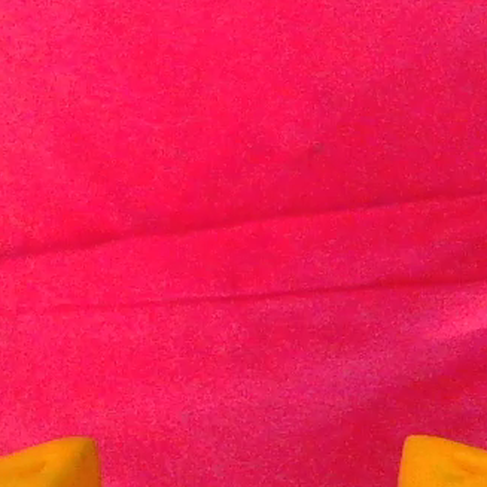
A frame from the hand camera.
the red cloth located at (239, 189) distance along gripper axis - 0.076 m
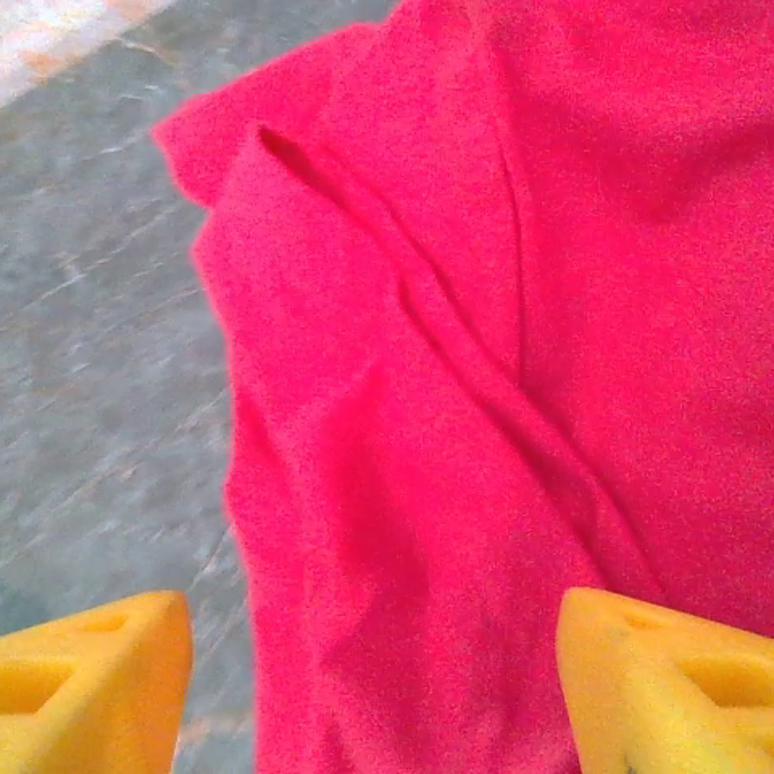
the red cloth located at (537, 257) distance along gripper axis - 0.065 m
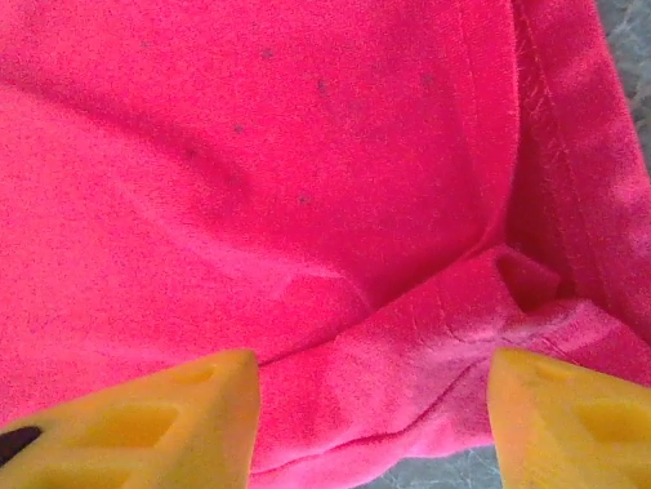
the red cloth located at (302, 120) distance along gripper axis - 0.057 m
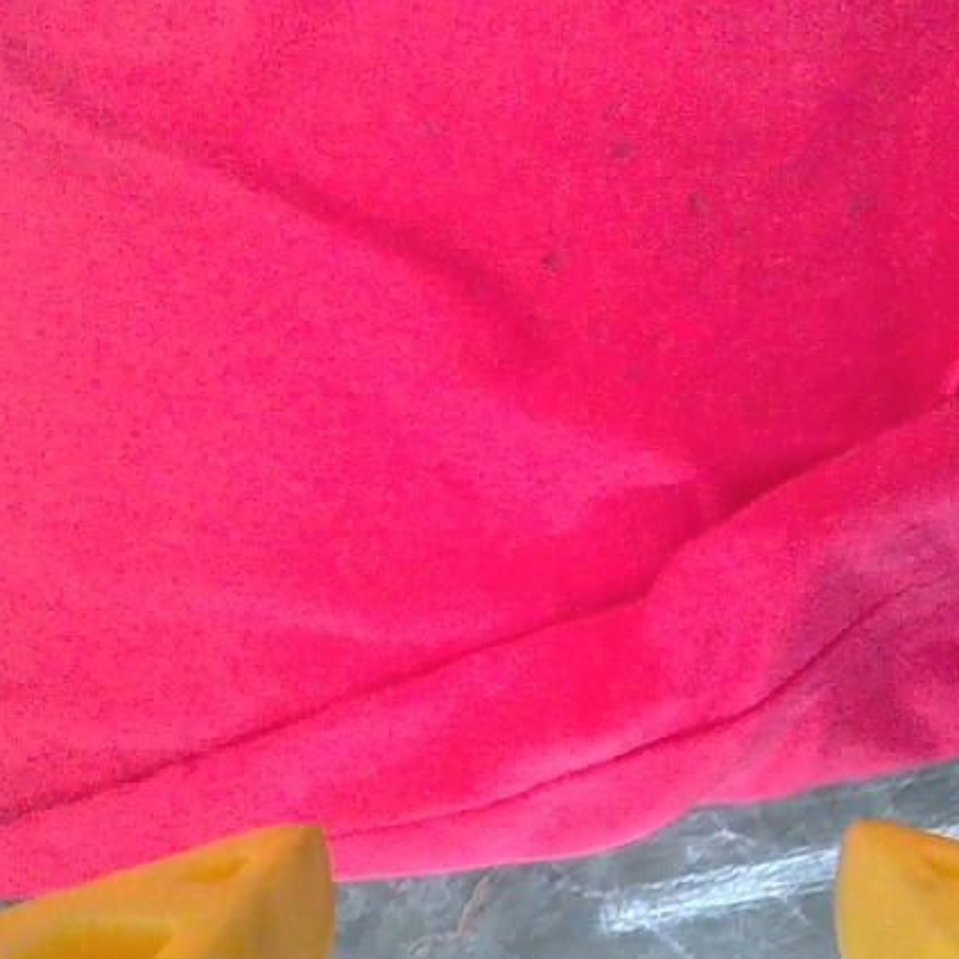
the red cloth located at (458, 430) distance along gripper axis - 0.101 m
